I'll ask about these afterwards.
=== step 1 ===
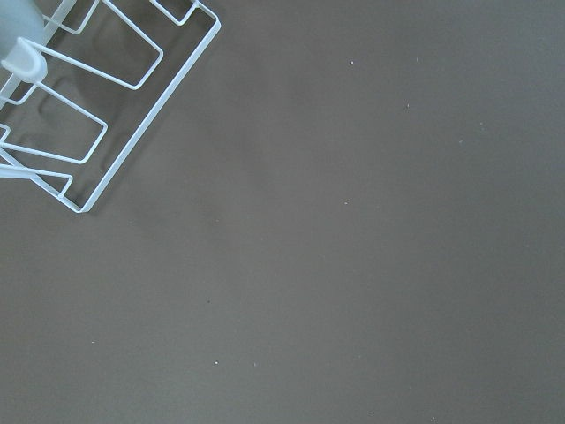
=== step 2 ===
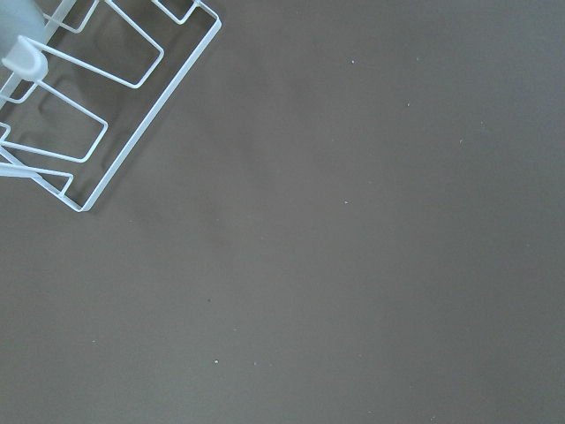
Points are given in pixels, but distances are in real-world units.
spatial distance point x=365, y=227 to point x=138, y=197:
0.223 metres
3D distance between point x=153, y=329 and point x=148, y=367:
0.040 metres
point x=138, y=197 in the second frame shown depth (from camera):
0.403 metres
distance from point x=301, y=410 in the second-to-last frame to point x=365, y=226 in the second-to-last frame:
0.194 metres
